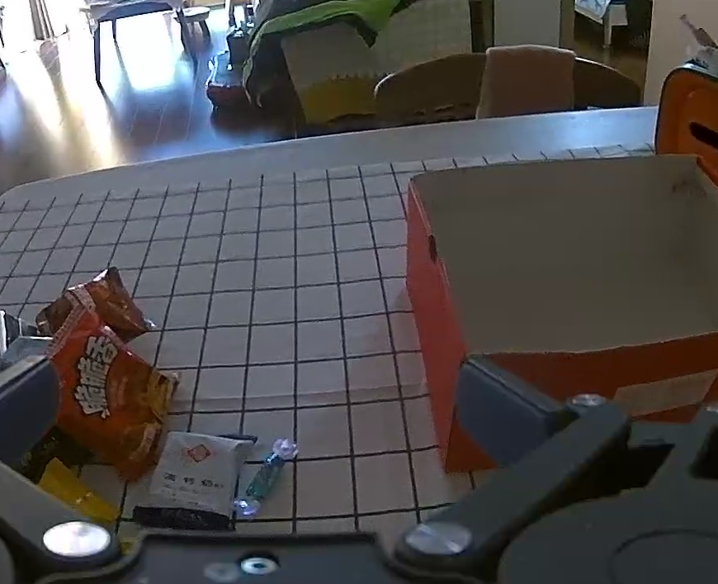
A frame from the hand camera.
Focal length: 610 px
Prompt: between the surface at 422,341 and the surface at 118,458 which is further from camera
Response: The surface at 422,341.

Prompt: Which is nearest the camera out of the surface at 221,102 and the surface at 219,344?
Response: The surface at 219,344.

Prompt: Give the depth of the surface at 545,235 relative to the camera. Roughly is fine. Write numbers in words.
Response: Fifty-three centimetres.

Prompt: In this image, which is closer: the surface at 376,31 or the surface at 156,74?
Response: The surface at 376,31.

